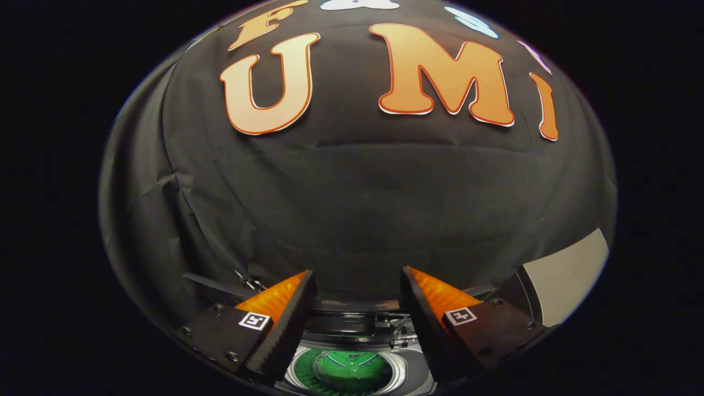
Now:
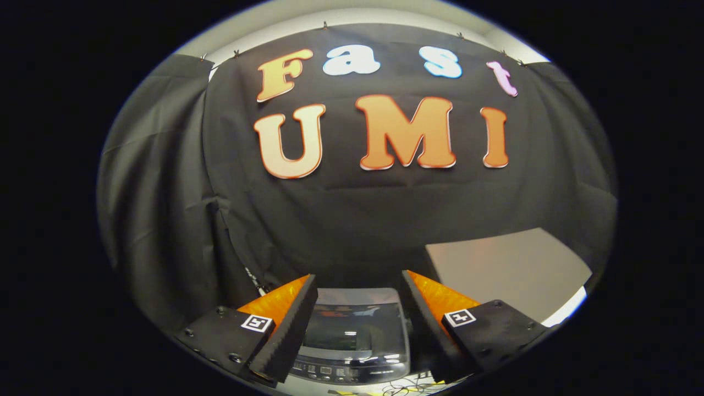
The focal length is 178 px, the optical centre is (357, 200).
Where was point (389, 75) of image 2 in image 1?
[413, 14]
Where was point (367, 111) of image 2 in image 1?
[387, 37]
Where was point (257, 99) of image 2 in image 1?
[228, 49]
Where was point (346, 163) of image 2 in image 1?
[352, 106]
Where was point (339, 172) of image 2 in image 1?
[340, 121]
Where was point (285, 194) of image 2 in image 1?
[260, 159]
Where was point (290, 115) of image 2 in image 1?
[266, 51]
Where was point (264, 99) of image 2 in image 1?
[236, 46]
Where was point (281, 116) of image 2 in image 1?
[255, 56]
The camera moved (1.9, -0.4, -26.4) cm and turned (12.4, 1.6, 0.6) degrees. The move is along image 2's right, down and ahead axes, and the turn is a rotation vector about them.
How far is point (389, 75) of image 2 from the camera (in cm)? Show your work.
Match in image 1: (413, 14)
Lens distortion: too large to triangulate
Depth by eye ≈ 50.5 cm
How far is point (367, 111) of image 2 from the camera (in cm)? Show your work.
Match in image 1: (387, 37)
Lens distortion: too large to triangulate
Depth by eye ≈ 55.6 cm
